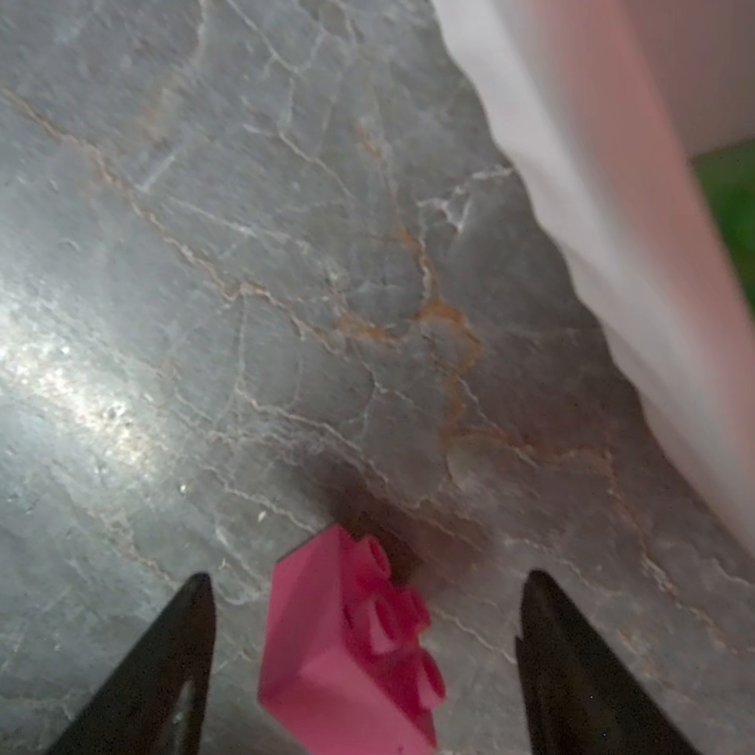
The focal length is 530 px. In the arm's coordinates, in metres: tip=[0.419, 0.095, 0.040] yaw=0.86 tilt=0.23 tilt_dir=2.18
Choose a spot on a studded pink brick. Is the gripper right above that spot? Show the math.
Studded pink brick: pixel (349, 672)
Going straight down, the gripper lands at: (351, 586)
Gap right in the image ~ -0.001 m
Gap up in the image ~ -0.010 m
Image right, in the arm's axes = (cos(yaw), sin(yaw)) = (cos(0.86), sin(0.86)) = (0.652, 0.758)
Image up, in the arm's axes = (-sin(yaw), cos(yaw)) = (-0.758, 0.652)
Move = gap right * image right + gap up * image up = -0.001 * (0.652, 0.758) + (-0.010) * (-0.758, 0.652) = (0.007, -0.007) m
Goal = tip + move = (0.419, 0.095) + (0.007, -0.007) = (0.426, 0.088) m
Distance to move = sqrt(0.007**2 + (-0.007)**2) = 0.010 m
Lined up (within 0.02 m)? 0.010 < 0.02, so yes
